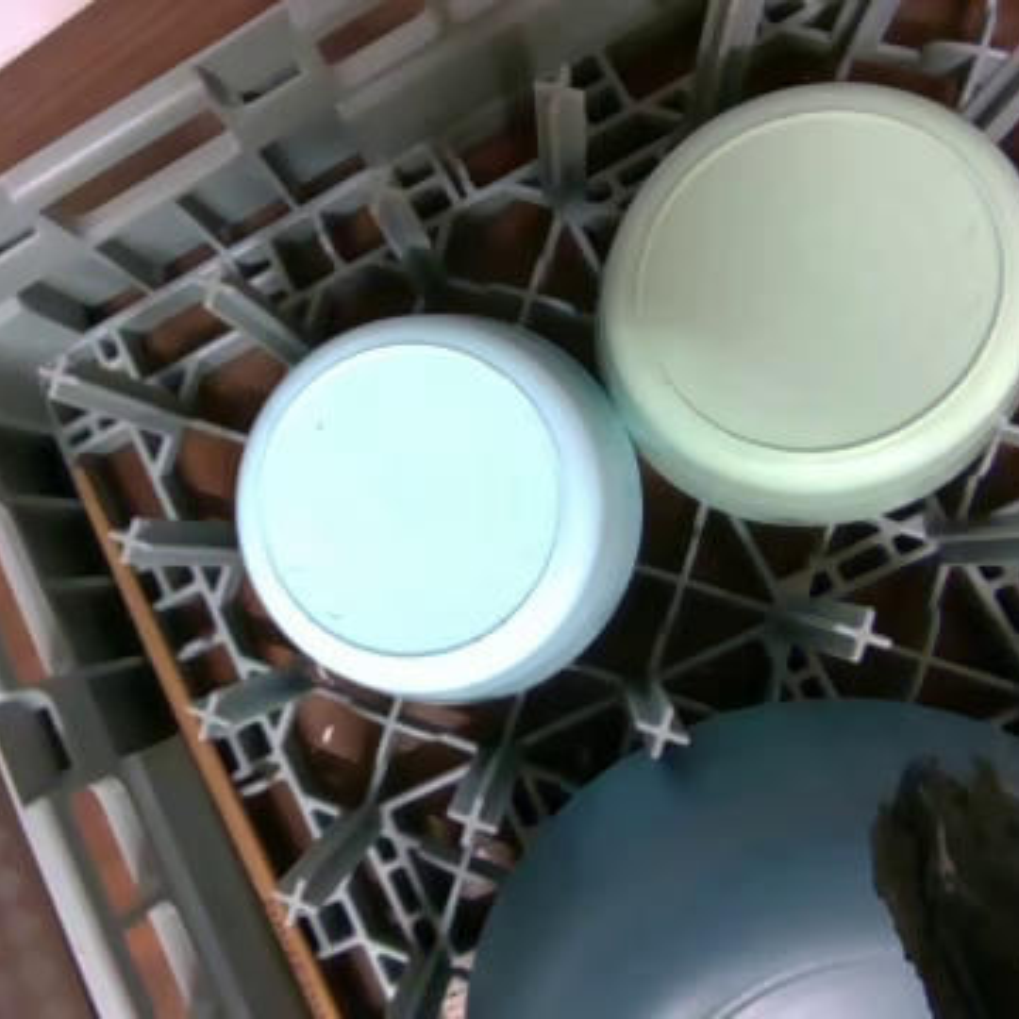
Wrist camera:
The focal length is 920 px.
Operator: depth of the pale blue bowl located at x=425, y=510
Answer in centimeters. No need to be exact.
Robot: 23 cm.
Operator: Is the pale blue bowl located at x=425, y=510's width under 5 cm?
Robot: No.
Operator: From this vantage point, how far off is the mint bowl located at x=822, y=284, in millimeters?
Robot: 216 mm.
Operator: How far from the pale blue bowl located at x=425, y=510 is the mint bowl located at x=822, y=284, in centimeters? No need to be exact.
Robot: 11 cm.
